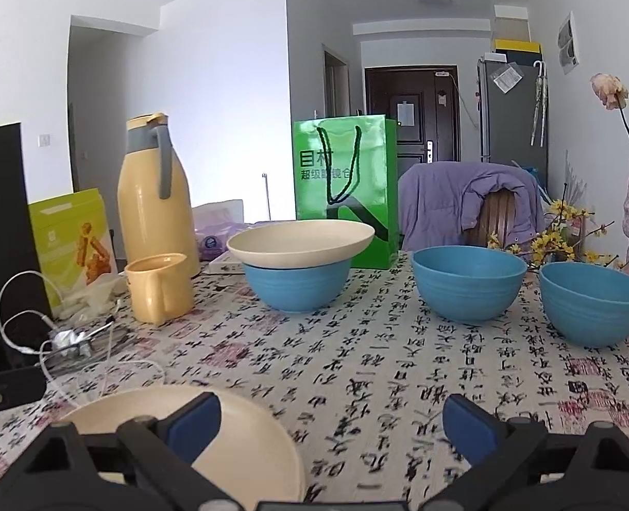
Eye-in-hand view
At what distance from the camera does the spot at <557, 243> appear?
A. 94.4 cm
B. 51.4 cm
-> B.
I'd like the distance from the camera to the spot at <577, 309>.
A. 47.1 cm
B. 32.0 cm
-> B.
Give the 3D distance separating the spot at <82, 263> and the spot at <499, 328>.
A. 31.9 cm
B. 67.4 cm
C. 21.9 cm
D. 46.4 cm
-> B.
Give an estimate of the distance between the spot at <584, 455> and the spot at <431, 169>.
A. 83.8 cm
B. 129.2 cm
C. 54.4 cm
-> B.
